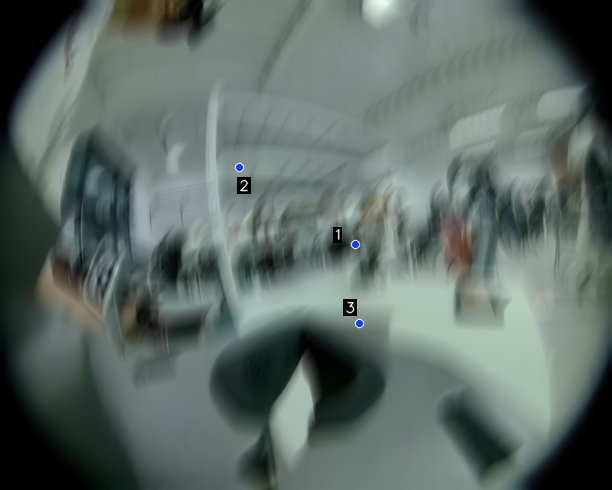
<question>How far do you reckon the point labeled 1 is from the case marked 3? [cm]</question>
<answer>About 159.7 centimetres apart.</answer>
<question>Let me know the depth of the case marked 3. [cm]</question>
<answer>The camera is 24.2 centimetres from the case marked 3.</answer>
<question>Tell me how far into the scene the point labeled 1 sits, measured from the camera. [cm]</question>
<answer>Approximately 174.7 centimetres.</answer>
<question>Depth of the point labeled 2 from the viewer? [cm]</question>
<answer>Looks like 62.6 centimetres.</answer>
